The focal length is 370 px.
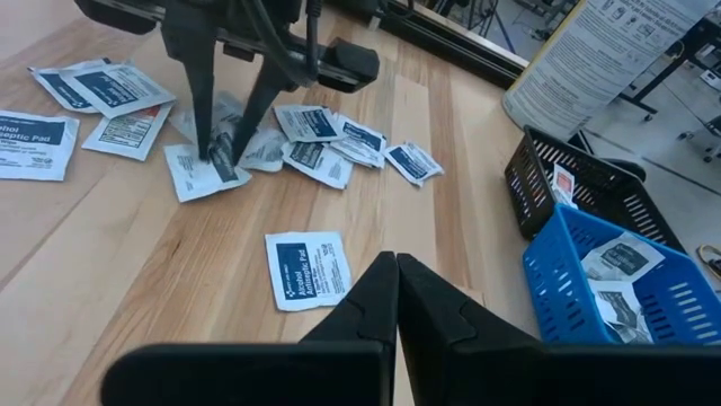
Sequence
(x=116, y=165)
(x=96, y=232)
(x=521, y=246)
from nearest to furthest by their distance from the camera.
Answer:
(x=96, y=232), (x=116, y=165), (x=521, y=246)

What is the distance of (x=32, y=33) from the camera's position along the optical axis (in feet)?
0.820

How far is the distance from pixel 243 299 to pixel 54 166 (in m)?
0.127

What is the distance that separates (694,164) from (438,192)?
486.0 centimetres

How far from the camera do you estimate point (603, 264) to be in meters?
0.308

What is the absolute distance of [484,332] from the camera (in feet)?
0.201

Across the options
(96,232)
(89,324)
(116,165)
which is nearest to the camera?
(89,324)

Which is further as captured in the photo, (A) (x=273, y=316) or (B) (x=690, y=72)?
(B) (x=690, y=72)

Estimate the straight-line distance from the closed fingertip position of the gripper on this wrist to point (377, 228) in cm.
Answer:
15.9

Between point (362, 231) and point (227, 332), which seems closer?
point (227, 332)

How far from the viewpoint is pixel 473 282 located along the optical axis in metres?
0.272

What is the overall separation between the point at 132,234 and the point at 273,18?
0.149m

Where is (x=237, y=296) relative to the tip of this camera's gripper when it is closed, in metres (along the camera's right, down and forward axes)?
(-0.077, 0.031, 0.086)

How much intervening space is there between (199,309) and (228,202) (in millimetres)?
71

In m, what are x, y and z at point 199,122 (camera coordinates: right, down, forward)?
(-0.102, -0.052, 0.231)

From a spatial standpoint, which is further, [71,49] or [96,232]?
[71,49]

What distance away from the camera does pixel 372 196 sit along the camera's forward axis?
28.6 centimetres

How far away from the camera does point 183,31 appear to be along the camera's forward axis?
0.677 feet

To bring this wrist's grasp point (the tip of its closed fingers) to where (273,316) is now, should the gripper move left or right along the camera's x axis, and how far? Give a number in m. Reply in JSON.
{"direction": "left", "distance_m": 0.057}

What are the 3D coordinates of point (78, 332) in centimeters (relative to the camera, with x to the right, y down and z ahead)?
(-12.3, 5.6, 15.7)

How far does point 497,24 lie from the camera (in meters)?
4.067

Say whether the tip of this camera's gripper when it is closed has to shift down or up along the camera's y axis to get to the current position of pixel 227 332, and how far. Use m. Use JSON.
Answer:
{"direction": "down", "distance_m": 0.045}

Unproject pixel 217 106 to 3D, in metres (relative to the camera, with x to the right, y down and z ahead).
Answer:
(-0.108, -0.074, 0.276)

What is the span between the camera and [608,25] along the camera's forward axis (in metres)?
0.382

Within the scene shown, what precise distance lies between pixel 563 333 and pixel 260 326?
19.5cm

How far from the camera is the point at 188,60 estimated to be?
0.218 m

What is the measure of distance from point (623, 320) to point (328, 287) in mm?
231
